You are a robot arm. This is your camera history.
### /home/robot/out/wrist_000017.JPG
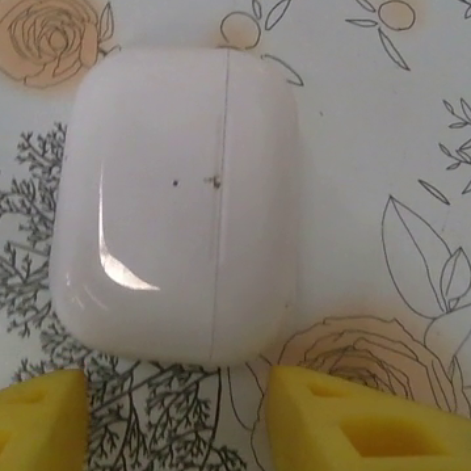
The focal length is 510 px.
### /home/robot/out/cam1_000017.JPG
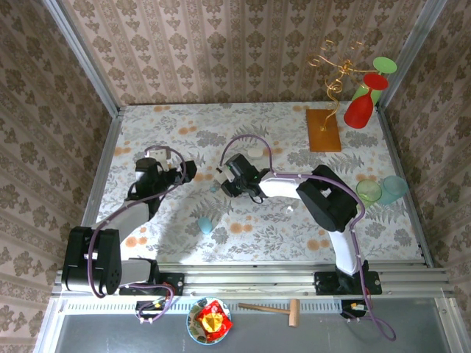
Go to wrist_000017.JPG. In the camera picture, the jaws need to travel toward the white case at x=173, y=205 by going up.
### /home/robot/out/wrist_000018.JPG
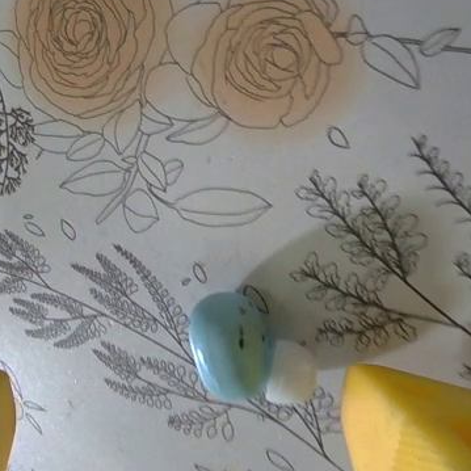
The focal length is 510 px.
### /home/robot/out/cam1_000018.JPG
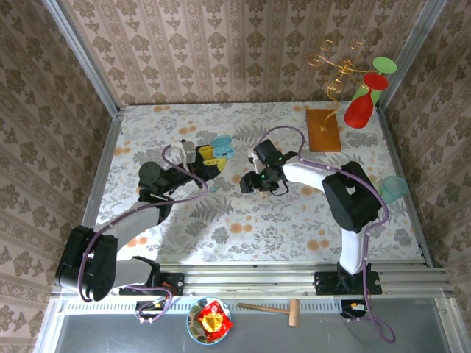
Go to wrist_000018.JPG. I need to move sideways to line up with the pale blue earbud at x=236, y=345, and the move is 0.011 m right.
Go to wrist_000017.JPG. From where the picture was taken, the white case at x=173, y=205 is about 0.089 m away.
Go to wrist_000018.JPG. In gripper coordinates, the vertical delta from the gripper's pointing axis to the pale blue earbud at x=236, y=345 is 0.006 m up.
